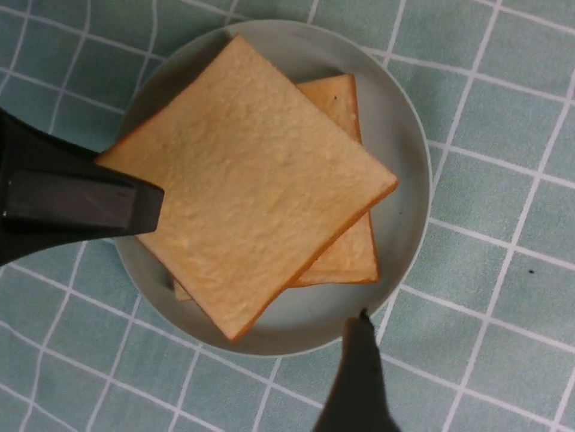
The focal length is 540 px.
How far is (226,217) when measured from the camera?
28.8cm

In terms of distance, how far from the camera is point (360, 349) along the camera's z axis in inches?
3.86

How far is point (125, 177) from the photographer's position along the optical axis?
22.7 centimetres

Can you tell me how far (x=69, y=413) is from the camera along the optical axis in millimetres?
345

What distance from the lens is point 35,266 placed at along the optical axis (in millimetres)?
359

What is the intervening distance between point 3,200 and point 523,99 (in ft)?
0.818

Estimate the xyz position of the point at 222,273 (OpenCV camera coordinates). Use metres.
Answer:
(-0.035, 0.031, 0.288)

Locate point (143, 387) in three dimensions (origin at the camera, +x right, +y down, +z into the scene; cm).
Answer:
(-8.9, 10.6, 33.3)

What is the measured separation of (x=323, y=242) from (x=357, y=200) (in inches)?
1.07

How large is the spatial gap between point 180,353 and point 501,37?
0.834 ft

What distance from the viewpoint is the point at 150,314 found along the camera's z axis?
13.20 inches

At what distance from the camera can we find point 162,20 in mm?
341

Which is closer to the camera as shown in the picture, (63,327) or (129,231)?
(129,231)

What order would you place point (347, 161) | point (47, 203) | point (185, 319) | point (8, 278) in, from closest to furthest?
point (47, 203) → point (347, 161) → point (185, 319) → point (8, 278)

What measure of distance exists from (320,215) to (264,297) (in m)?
0.052

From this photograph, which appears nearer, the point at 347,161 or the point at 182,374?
the point at 347,161

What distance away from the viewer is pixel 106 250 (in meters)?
0.346

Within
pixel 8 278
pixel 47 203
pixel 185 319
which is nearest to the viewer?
pixel 47 203

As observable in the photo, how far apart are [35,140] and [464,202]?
21.0cm

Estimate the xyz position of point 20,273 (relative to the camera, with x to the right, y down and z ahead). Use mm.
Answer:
(-179, 38, 361)

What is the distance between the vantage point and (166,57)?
34.2cm

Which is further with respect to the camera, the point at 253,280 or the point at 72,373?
the point at 72,373

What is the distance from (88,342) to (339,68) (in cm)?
22.9
